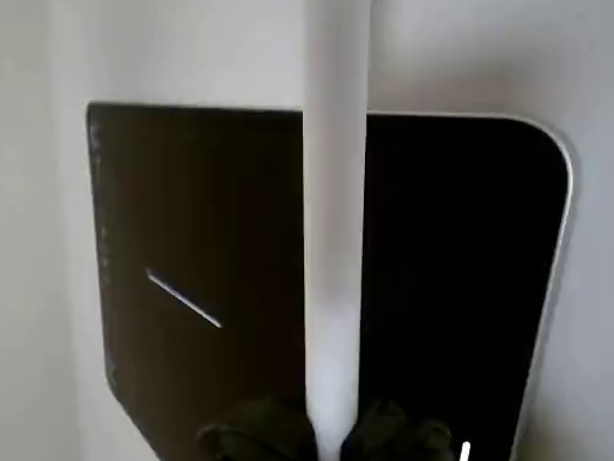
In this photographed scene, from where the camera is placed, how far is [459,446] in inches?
3.66

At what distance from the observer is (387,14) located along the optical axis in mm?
94

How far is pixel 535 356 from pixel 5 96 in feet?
1.370

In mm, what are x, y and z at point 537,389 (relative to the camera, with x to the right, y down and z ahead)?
(43, 30, 83)

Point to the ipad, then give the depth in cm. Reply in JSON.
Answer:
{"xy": [449, 284], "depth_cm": 9.0}

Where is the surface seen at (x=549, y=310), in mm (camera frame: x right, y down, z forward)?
(43, 14, 79)

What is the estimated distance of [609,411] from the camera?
7.5 cm

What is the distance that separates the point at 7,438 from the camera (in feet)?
1.320

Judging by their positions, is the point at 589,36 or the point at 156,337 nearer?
the point at 589,36

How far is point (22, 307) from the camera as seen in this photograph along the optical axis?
38.1 cm

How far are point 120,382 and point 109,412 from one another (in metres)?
0.067

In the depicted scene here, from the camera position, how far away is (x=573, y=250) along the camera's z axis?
76mm

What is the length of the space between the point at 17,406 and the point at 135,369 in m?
0.242

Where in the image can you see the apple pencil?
(335,225)

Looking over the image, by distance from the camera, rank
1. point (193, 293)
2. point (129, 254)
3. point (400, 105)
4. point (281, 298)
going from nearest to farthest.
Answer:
point (400, 105), point (281, 298), point (193, 293), point (129, 254)

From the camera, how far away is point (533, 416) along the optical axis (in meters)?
0.084

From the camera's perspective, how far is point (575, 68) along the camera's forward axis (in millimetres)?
72

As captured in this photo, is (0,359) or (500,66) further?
(0,359)

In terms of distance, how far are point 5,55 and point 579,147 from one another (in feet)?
1.361
